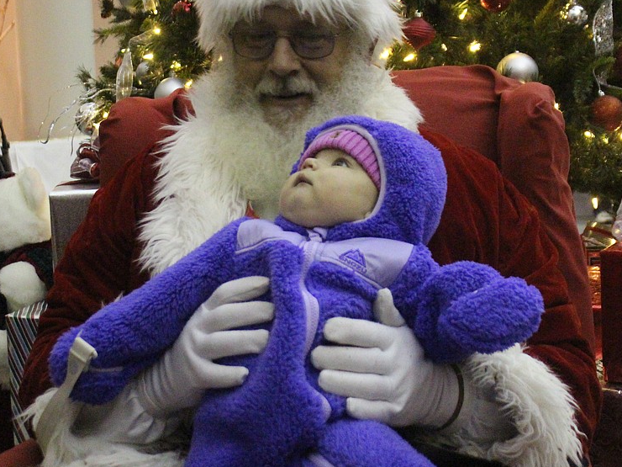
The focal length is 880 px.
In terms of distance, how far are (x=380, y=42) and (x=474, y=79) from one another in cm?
34

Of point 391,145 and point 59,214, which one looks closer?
point 391,145

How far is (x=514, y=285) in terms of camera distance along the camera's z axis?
137 cm

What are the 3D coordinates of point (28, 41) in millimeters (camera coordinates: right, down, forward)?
(-2718, -1843, 8359)

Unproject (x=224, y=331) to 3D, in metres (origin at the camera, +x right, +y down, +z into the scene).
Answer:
(-0.14, 0.16, 1.44)

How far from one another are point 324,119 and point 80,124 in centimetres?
220

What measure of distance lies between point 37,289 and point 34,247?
6.3 inches

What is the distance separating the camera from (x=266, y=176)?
188 cm

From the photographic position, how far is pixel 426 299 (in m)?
1.44

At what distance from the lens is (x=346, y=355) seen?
1412mm

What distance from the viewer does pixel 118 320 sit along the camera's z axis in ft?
4.75

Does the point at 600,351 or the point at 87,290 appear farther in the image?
the point at 600,351

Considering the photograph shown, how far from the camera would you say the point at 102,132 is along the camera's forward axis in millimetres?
2274

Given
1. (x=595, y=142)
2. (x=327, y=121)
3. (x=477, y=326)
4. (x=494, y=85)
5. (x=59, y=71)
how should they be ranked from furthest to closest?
(x=59, y=71) > (x=595, y=142) > (x=494, y=85) > (x=327, y=121) > (x=477, y=326)

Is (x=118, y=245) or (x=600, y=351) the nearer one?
(x=118, y=245)

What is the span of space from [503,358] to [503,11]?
2.40 meters

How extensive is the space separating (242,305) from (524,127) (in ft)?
3.18

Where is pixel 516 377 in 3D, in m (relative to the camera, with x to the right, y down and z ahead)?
(0.34, 0.24, 1.48)

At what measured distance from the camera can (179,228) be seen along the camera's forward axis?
1758mm

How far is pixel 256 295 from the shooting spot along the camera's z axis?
1.47m

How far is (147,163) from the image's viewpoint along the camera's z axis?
6.41 ft

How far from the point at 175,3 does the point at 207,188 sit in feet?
6.46

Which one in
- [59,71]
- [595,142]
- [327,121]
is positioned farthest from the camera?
[59,71]
